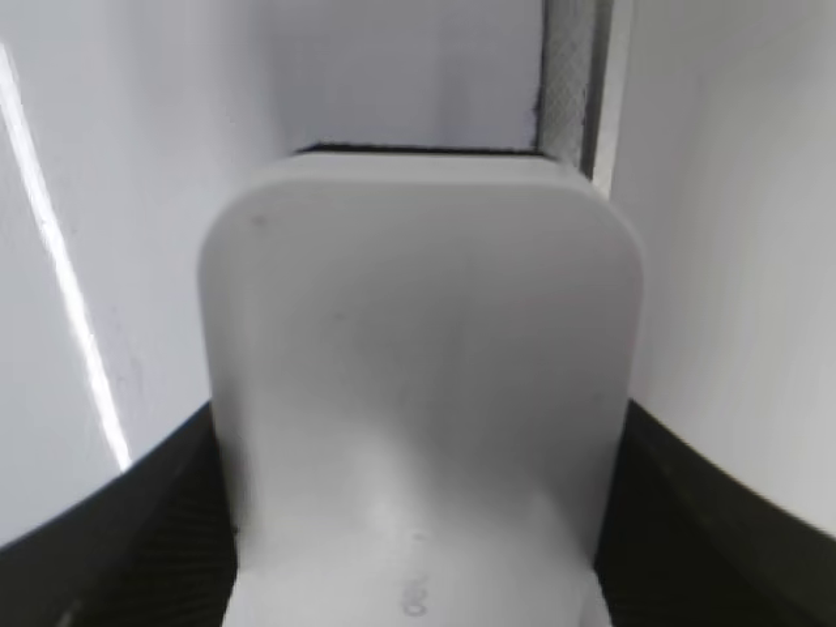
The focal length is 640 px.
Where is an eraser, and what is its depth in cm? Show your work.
Location: (418, 353)
Endpoints: (212, 386), (627, 386)
Size in the image = 627 - 212 = 415 px
Actual size: about 6.0 cm
Distance from the camera = focal length * actual size / size in the image = 640 * 6.0 / 415 = 9.3 cm
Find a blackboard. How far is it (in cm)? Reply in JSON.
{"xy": [131, 170], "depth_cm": 16.7}
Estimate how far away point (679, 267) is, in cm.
17.4
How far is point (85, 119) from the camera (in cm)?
16.1
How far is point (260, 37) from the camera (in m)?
0.151
